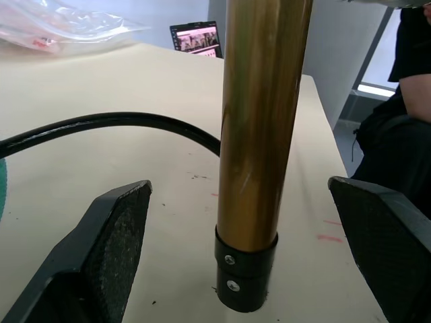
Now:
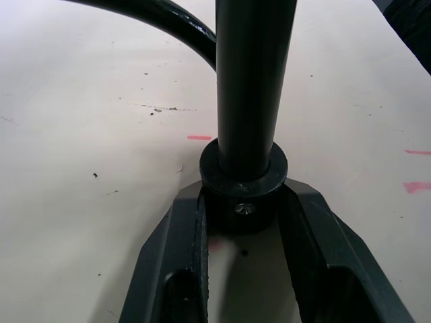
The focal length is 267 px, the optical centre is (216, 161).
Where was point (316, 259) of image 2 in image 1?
on the gripper
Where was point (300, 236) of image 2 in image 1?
on the gripper
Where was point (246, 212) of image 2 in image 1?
on the gripper
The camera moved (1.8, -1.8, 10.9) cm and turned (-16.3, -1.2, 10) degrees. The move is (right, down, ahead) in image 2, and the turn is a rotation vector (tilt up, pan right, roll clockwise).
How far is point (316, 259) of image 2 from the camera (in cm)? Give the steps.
In image 1: it moves with the camera, so can't triangulate
Depth by eye ≈ 6.1 cm
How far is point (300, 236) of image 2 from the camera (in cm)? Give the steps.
In image 1: it moves with the camera, so can't triangulate
Depth by eye ≈ 7.0 cm
